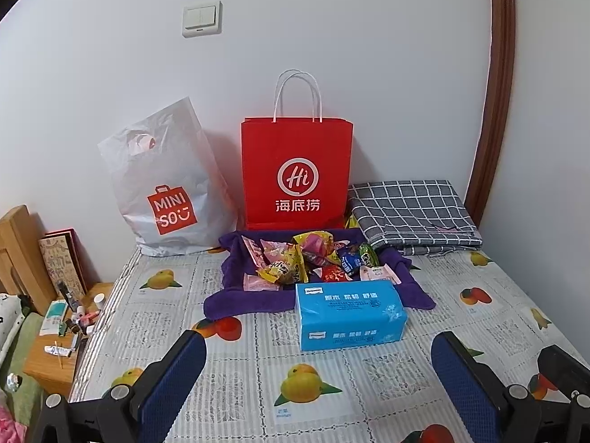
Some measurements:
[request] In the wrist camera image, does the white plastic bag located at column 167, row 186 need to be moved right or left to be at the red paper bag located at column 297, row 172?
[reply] Right.
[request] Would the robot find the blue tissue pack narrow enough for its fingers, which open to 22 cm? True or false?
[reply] True.
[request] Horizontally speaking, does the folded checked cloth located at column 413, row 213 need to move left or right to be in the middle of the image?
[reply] Left.
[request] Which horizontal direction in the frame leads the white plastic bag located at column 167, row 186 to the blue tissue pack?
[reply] Right.
